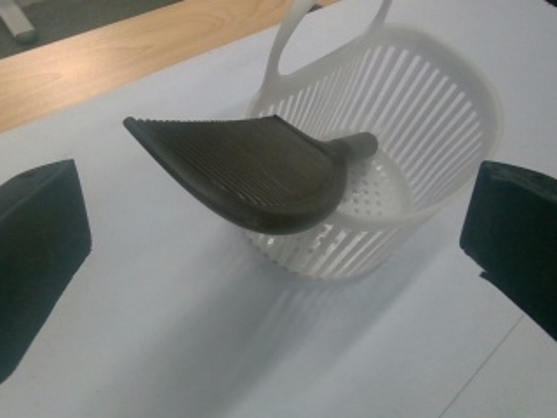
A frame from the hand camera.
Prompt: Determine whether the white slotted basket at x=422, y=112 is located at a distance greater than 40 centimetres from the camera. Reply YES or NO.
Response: NO.

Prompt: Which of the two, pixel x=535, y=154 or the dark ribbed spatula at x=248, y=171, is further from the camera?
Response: Pixel x=535, y=154.

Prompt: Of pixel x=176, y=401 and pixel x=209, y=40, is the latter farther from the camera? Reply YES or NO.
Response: YES.

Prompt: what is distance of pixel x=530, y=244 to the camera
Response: Approximately 7.6 centimetres.

